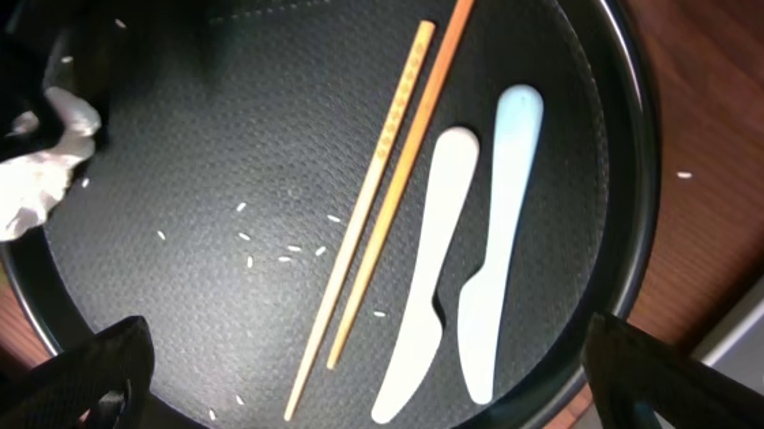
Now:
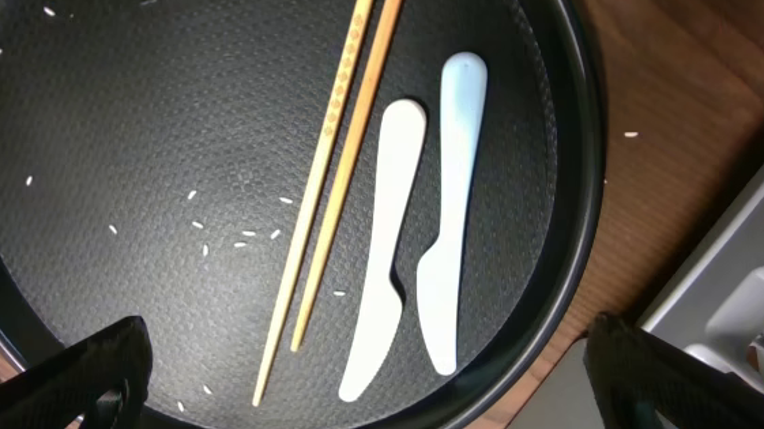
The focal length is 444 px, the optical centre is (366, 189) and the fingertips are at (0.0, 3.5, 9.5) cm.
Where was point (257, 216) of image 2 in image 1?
[304, 232]
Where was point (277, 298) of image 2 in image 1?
[317, 315]
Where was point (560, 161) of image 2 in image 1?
[611, 197]
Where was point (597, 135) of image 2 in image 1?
[652, 168]
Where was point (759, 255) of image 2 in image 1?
out of view
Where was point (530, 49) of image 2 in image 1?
[587, 85]
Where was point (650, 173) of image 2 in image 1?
[702, 215]
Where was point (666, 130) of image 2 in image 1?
[721, 172]
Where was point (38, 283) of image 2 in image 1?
[84, 283]
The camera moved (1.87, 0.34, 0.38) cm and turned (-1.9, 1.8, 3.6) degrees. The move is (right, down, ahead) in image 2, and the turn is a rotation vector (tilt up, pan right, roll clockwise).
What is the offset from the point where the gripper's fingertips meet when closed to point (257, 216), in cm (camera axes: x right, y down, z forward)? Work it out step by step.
Same point in image 1: (304, 232)
Lens distortion: small
With the camera's turn undone = (304, 232) rotated by (1.9, -1.8, -3.6) degrees = (292, 222)
Shift in x = 292 - 257 = 35 px
Pixels from centre = 292 - 366 = -74 px
Depth = (focal length * move right - pixels from centre * move ahead) / shift = (444 * 1.87 - (-74) * 0.38) / 35 = (830.28 - (-28.12)) / 35 = 858.4 / 35 = 24.5 cm
Right of the camera = (x - centre x) * depth / focal length = (257 - 366) * 24.5 / 444 = -6.0 cm
Down from the camera = (y - centre y) * depth / focal length = (216 - 189) * 24.5 / 444 = 1.5 cm
From the fingertips = (right, down, depth) - fingertips = (-6.0, 1.5, 24.5) - (0.0, 3.5, 9.5) = (-6.0, -2.0, 15.0) cm
Between the fingers? no
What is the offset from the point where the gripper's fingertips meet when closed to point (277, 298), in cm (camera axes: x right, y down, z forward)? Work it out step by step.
Same point in image 1: (317, 315)
Lens distortion: small
With the camera's turn undone = (317, 315) rotated by (1.9, -1.8, -3.6) degrees = (311, 303)
Shift in x = 311 - 277 = 34 px
Pixels from centre = 311 - 366 = -55 px
Depth = (focal length * move right - pixels from centre * move ahead) / shift = (444 * 1.87 - (-55) * 0.38) / 34 = (830.28 - (-20.9)) / 34 = 851.18 / 34 = 25.0 cm
Right of the camera = (x - centre x) * depth / focal length = (277 - 366) * 25.0 / 444 = -5.0 cm
Down from the camera = (y - centre y) * depth / focal length = (298 - 189) * 25.0 / 444 = 6.1 cm
From the fingertips = (right, down, depth) - fingertips = (-5.0, 6.1, 25.0) - (0.0, 3.5, 9.5) = (-5.0, 2.6, 15.5) cm
Between the fingers? no
